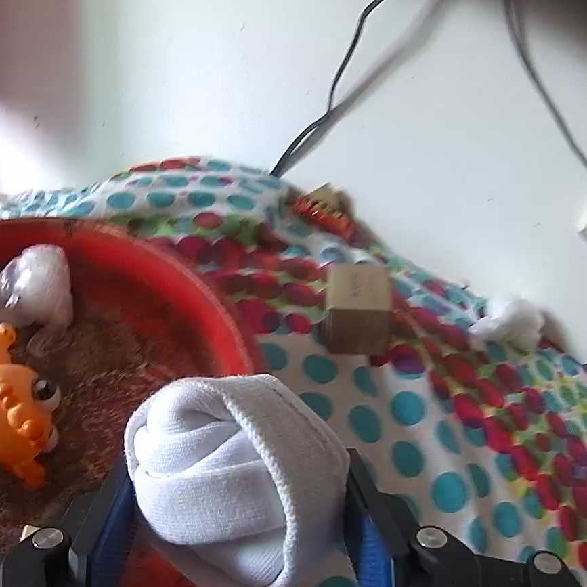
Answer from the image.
- With columns numbered from the right edge, is the column shift that would bring the orange toy to the centre positive or negative? Format: JSON
- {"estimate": "negative"}
- Suppose the orange toy gets bumped leftward in the photo. Does that move it toward the centre? Format: JSON
- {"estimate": "no"}
